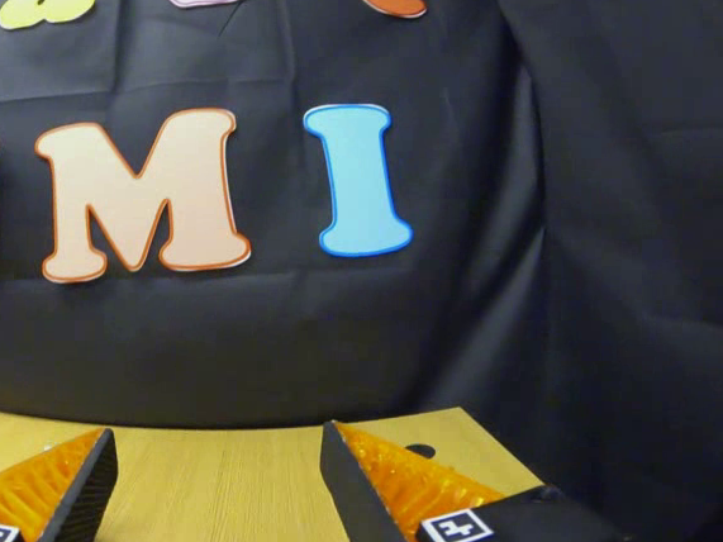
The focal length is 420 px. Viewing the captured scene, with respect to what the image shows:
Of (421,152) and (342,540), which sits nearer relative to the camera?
(342,540)

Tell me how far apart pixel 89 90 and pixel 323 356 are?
0.739 metres

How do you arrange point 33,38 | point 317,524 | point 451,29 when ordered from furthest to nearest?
1. point 451,29
2. point 33,38
3. point 317,524

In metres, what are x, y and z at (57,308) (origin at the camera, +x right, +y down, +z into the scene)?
(-0.554, 0.087, 0.594)

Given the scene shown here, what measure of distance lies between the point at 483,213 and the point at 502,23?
0.515 metres

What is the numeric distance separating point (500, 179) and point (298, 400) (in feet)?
2.094

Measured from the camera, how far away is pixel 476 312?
0.812 metres

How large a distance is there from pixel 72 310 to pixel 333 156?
587 millimetres

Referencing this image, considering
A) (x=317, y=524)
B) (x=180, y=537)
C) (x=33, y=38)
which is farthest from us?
(x=33, y=38)

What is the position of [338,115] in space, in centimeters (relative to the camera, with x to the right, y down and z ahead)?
(-2.5, -31.6, 69.2)

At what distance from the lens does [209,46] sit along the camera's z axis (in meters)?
0.609

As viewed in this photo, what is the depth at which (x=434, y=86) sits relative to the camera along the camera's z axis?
74.2 centimetres

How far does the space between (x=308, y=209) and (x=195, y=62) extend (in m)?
0.377

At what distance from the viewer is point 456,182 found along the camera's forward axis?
2.532 ft

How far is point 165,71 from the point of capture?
23.35 inches

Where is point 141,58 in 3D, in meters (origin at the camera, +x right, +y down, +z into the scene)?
(-0.374, -0.461, 0.578)

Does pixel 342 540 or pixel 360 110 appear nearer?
pixel 342 540

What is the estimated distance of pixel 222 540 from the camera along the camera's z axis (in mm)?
359

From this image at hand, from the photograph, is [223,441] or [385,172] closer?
[223,441]

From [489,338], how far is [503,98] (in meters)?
0.551

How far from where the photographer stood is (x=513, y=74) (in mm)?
752

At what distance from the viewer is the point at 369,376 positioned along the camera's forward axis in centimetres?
79.9

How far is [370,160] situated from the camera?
72.2 cm
